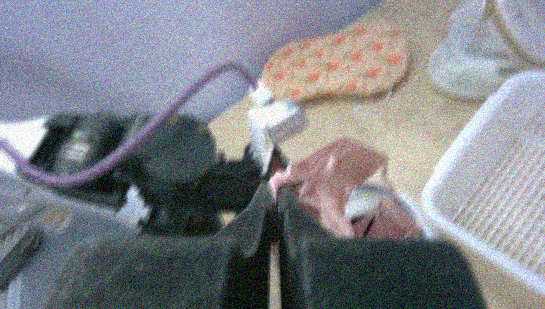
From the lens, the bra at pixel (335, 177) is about 0.172 metres away.
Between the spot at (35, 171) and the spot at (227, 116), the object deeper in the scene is the spot at (227, 116).
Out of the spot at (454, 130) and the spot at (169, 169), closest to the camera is the spot at (169, 169).
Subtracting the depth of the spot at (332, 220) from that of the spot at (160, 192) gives 0.056 metres.
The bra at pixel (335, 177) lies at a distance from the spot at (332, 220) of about 0.026 metres.
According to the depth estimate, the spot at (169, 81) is 0.620 metres from the camera.
